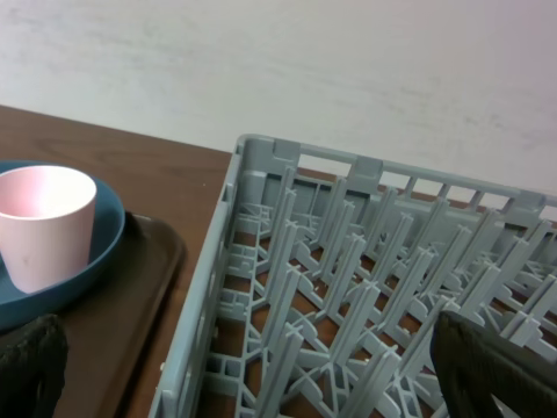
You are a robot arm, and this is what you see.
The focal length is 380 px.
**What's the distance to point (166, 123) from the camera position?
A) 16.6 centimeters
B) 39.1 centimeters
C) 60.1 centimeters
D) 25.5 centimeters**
C

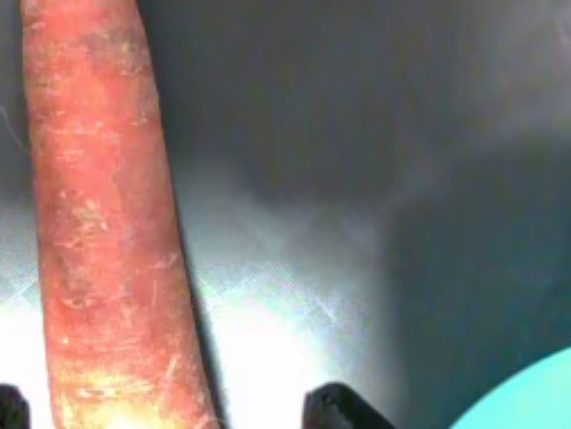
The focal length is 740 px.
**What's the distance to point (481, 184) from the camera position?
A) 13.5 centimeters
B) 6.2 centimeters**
A

